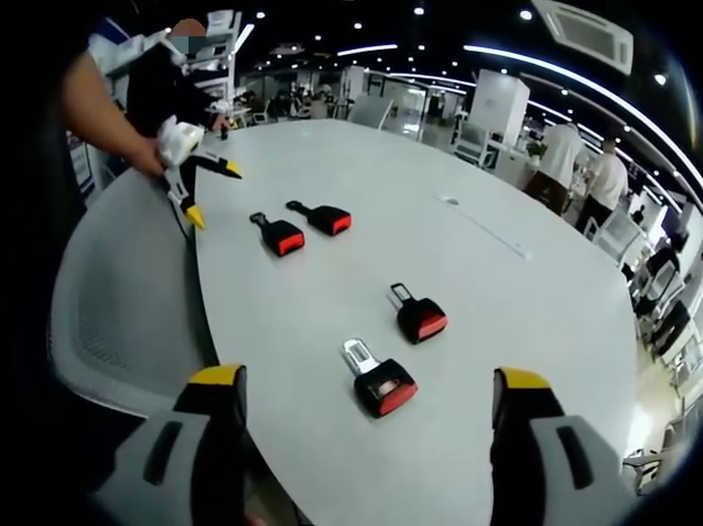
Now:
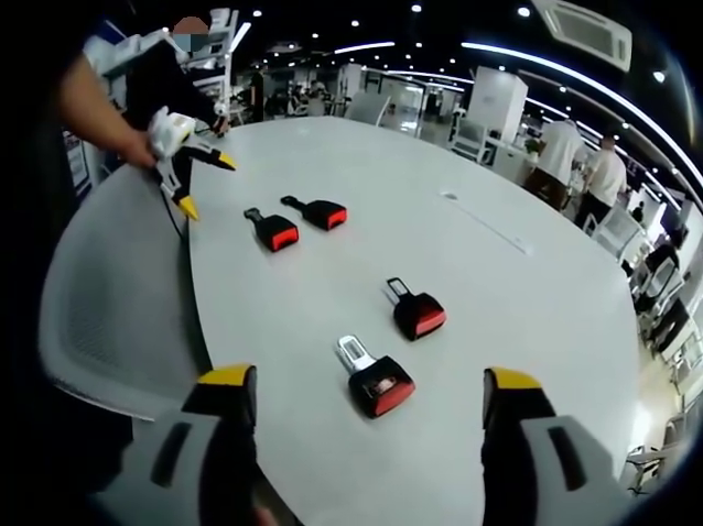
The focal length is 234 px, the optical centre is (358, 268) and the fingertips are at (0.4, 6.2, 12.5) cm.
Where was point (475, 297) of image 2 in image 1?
[476, 301]
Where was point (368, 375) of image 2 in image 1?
[372, 377]
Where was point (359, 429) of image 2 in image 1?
[363, 430]
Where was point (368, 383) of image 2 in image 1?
[373, 385]
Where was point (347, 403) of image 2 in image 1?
[353, 404]
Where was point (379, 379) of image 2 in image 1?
[383, 381]
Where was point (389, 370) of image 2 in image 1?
[393, 372]
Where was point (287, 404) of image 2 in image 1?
[291, 406]
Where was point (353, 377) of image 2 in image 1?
[358, 379]
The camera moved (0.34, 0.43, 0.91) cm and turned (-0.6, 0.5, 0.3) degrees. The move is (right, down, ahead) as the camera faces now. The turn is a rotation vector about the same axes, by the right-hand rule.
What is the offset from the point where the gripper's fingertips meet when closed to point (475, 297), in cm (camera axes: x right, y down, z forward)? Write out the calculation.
In image 1: (476, 301)
Lens distortion: small
Without the rotation = (476, 301) rotated by (0.6, -0.5, -0.3) degrees = (473, 298)
Parallax in x = 473 - 475 = -2 px, too small to triangulate
Estimated depth ~ 30.0 cm
Right of the camera ~ 16.5 cm
Down from the camera ~ 4.2 cm
Offset = (right, down, depth) - fingertips = (16.5, 4.2, 30.0) - (0.4, 6.2, 12.5) = (16.1, -2.0, 17.5) cm
Between the fingers? no
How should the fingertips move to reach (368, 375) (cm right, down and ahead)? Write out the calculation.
In image 1: (372, 377)
Lens distortion: small
Without the rotation = (372, 377) rotated by (0.6, -0.5, -0.3) degrees = (370, 374)
Parallax in x = 370 - 368 = 2 px, too small to triangulate
Estimated depth ~ 18.6 cm
Right of the camera ~ 0.8 cm
Down from the camera ~ 9.3 cm
Offset = (right, down, depth) - fingertips = (0.8, 9.3, 18.6) - (0.4, 6.2, 12.5) = (0.4, 3.1, 6.1) cm
Between the fingers? no
